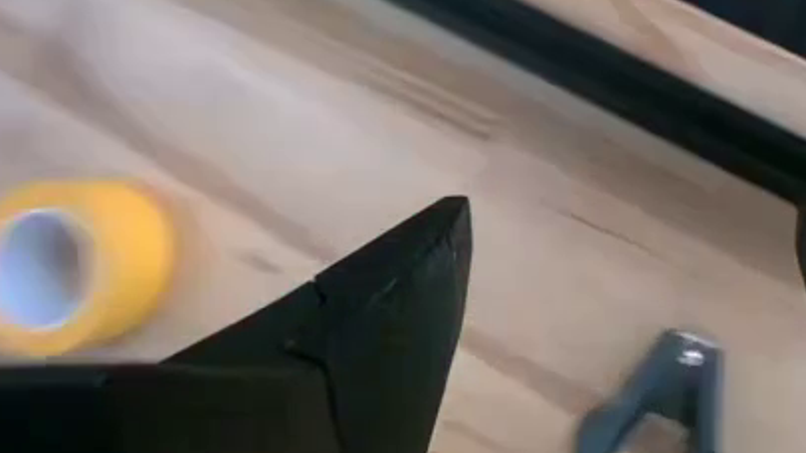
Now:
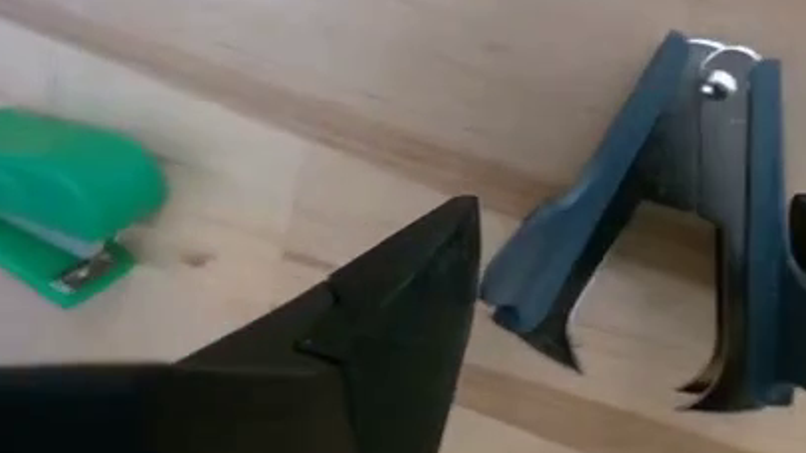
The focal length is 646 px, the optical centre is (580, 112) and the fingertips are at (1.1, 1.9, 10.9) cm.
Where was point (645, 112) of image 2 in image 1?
[653, 366]
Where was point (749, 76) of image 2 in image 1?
[706, 356]
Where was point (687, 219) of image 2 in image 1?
[671, 426]
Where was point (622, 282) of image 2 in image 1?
out of view
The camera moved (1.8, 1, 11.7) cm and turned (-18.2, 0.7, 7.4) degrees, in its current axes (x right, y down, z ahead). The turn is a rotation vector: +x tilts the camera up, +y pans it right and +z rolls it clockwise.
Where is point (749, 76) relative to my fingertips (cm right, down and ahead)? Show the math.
In image 1: (706, 356)
Lens distortion: small
With the camera's turn undone = (706, 356) rotated by (18.2, -0.7, -7.4) degrees = (706, 124)
Disparity in y = 124 - 76 = 48 px
Pixels from centre = 124 - 112 = 12 px
Depth = (focal length * move down - pixels from centre * move ahead) / disparity = (646 * 1 - 12 * 11.7) / 48 = (646 - 140.4) / 48 = 505.6 / 48 = 10.5 cm
Right of the camera = (x - centre x) * depth / focal length = (749 - 580) * 10.5 / 646 = 2.7 cm
Down from the camera = (y - centre y) * depth / focal length = (76 - 112) * 10.5 / 646 = -0.6 cm
From the fingertips = (right, down, depth) - fingertips = (2.7, -0.6, 10.5) - (1.1, 1.9, 10.9) = (1.6, -2.5, -0.4) cm
Would closing now pinch that exact spot? no
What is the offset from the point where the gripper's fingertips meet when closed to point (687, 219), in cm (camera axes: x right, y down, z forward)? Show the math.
In image 1: (671, 426)
Lens distortion: small, but there's too little parallax to triangulate reliably
Depth by eye ≈ 11.3 cm
Right of the camera = (x - centre x) * depth / focal length = (687 - 580) * 11.3 / 646 = 1.9 cm
Down from the camera = (y - centre y) * depth / focal length = (219 - 112) * 11.3 / 646 = 1.9 cm
From the fingertips = (right, down, depth) - fingertips = (1.9, 1.9, 11.3) - (1.1, 1.9, 10.9) = (0.8, 0.0, 0.4) cm
Would closing now pinch that exact spot? yes
